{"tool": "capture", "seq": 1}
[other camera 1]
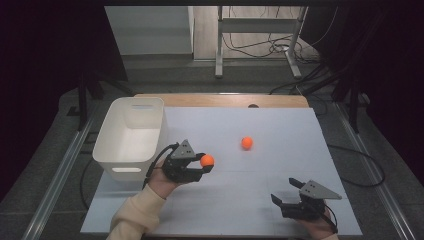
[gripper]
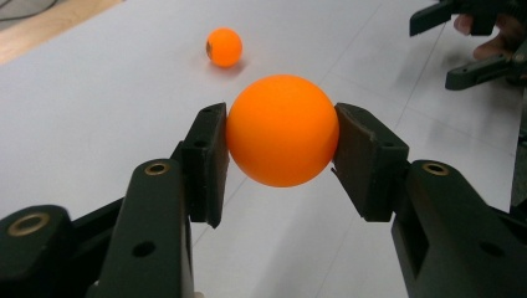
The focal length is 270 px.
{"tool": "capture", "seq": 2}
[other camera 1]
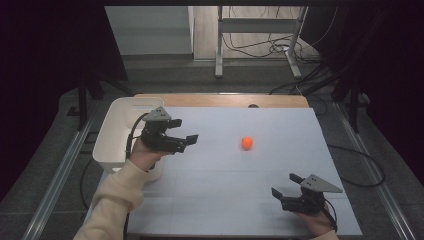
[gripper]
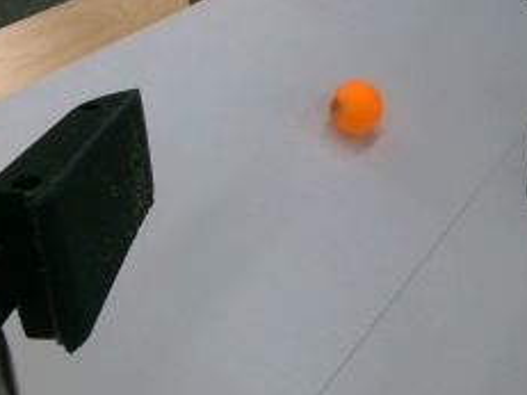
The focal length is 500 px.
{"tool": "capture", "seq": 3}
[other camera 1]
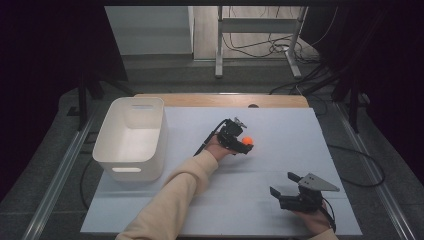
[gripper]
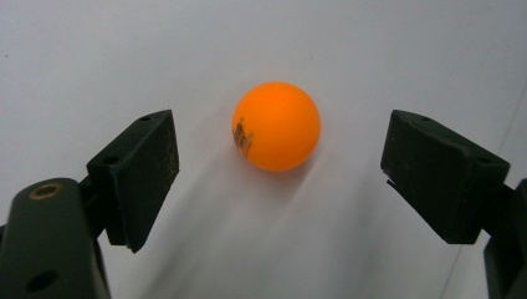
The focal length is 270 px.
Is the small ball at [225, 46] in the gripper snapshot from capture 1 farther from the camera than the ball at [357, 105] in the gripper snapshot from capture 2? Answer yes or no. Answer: No.
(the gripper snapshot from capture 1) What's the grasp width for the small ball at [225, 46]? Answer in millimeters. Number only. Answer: 37
